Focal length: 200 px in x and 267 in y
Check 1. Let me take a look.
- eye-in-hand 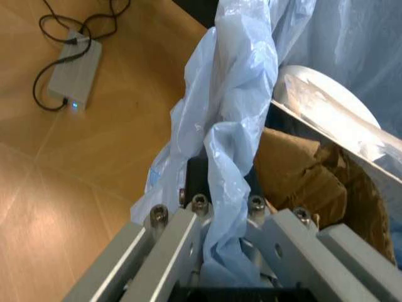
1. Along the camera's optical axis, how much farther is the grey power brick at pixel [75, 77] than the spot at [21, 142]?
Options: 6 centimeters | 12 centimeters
12 centimeters
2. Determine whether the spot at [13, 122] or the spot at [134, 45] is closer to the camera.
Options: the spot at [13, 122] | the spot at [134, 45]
the spot at [13, 122]
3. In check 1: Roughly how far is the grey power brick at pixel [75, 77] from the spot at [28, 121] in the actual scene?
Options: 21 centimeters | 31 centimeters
21 centimeters
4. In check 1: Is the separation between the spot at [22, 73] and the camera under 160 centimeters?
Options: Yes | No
Yes
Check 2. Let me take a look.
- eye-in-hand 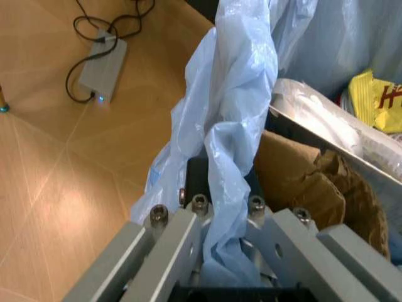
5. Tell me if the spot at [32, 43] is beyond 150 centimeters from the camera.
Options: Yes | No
No
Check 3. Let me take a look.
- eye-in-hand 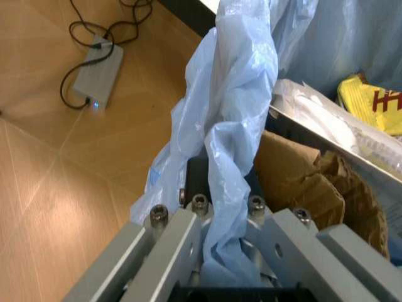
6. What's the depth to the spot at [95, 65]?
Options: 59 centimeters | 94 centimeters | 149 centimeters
94 centimeters
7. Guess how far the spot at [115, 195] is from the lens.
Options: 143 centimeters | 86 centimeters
86 centimeters
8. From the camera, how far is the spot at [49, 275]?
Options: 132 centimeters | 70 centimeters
70 centimeters
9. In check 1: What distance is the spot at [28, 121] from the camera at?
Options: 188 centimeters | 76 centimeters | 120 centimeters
76 centimeters
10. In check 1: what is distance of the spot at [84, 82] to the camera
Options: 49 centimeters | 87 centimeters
87 centimeters
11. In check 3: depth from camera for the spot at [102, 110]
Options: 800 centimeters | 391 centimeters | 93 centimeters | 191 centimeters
93 centimeters
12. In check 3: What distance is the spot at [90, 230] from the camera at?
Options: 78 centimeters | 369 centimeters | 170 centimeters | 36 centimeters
78 centimeters
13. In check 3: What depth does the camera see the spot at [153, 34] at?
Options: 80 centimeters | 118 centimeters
118 centimeters
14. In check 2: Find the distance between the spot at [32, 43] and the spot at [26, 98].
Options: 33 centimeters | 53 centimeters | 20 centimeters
20 centimeters
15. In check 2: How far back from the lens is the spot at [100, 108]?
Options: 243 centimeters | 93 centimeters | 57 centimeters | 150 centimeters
93 centimeters
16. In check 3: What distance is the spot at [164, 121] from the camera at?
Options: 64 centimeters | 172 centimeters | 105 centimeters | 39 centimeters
105 centimeters
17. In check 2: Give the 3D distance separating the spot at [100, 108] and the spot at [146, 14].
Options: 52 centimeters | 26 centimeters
52 centimeters
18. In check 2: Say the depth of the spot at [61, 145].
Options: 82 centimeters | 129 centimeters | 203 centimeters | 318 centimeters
82 centimeters
